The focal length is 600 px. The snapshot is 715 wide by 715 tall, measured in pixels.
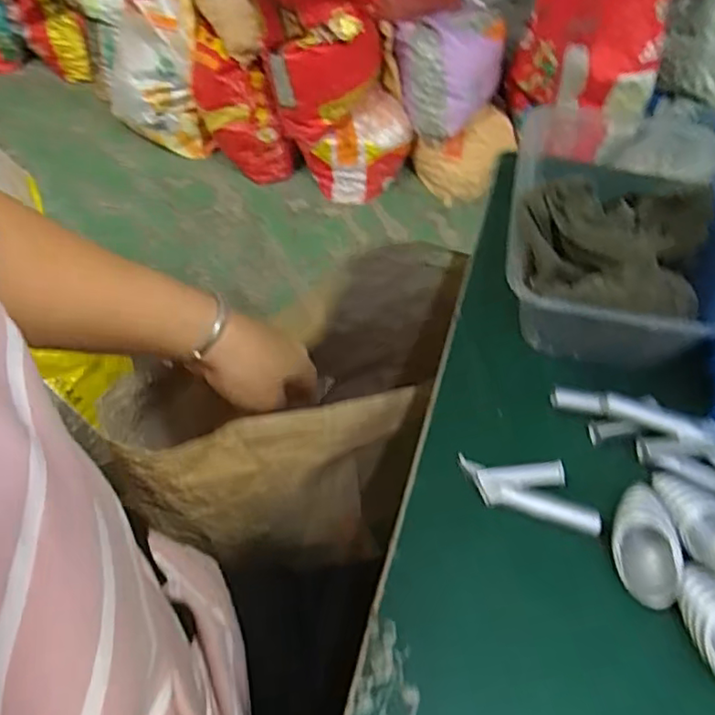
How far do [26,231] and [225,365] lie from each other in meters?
0.130

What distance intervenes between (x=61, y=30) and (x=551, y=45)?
1.678 meters

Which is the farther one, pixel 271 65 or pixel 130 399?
pixel 271 65

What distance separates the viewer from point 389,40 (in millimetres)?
1362

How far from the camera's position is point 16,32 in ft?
6.808

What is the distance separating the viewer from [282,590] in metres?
0.430

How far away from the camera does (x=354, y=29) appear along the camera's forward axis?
1.299 m

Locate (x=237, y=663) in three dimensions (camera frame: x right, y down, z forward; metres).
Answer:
(-0.065, 0.166, 0.329)

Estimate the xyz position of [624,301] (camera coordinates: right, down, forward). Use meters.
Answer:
(0.118, -0.025, 0.268)

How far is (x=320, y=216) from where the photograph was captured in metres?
1.477

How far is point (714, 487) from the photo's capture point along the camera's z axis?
0.279 metres

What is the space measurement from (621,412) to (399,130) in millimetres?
1263

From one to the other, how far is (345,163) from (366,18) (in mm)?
311

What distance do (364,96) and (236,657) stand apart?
1.373 meters

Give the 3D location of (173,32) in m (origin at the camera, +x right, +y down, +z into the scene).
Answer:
(-0.498, -0.882, 1.635)

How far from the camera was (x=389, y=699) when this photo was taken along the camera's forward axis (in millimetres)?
235

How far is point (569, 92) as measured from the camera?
1.305 m

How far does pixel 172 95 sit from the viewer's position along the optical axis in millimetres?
1614

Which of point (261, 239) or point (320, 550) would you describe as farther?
point (261, 239)

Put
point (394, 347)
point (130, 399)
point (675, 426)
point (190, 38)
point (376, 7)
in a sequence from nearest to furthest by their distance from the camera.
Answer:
point (675, 426)
point (130, 399)
point (394, 347)
point (376, 7)
point (190, 38)

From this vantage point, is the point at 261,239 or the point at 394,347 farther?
the point at 261,239

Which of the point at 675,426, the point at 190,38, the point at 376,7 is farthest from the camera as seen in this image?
the point at 190,38

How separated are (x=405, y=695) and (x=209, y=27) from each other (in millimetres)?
1631
